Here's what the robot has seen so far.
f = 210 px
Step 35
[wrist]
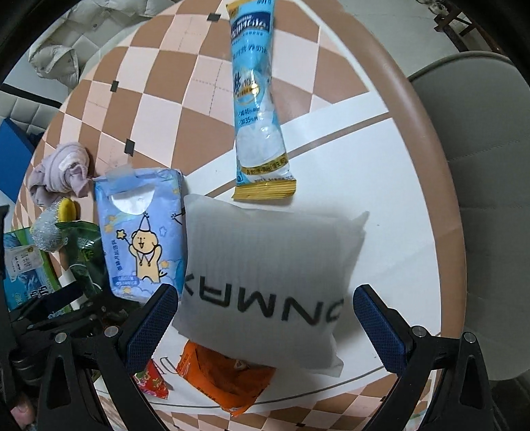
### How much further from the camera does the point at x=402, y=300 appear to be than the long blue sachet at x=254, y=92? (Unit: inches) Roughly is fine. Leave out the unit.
1

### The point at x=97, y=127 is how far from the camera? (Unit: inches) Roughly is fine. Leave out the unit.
6

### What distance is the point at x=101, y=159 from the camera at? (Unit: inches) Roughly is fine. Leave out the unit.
6

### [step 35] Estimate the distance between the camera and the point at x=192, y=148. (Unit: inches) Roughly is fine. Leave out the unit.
6

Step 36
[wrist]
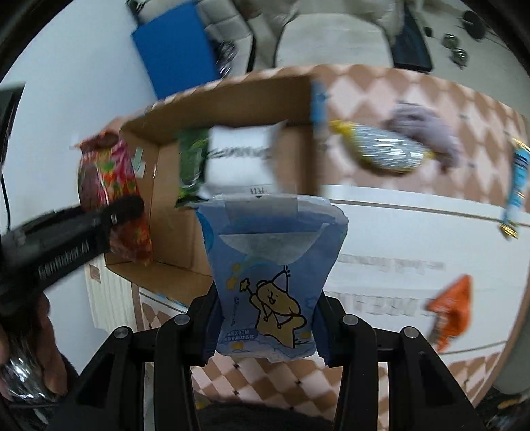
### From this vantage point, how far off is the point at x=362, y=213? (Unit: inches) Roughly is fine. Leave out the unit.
10

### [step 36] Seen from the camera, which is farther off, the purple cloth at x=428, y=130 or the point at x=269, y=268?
purple cloth at x=428, y=130

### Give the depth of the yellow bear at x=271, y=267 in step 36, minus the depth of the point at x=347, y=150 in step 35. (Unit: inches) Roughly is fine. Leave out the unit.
-2

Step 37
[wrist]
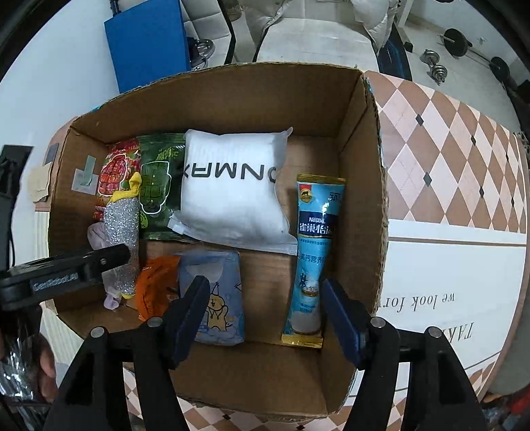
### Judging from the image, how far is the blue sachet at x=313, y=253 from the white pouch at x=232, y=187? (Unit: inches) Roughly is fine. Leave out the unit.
3

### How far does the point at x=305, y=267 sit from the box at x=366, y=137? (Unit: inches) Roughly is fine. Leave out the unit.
5

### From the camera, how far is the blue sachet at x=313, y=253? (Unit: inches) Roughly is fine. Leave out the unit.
7

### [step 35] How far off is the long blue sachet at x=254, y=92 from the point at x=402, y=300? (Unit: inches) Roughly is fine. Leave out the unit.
8

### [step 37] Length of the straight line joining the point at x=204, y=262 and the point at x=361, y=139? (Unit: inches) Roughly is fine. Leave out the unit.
7

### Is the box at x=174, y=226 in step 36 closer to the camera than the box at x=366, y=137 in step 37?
No.

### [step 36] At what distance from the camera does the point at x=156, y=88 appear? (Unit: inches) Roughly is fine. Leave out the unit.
28

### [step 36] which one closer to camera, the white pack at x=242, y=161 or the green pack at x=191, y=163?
white pack

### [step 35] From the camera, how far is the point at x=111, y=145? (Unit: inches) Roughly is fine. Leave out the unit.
6

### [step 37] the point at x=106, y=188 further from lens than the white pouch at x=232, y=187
Yes.

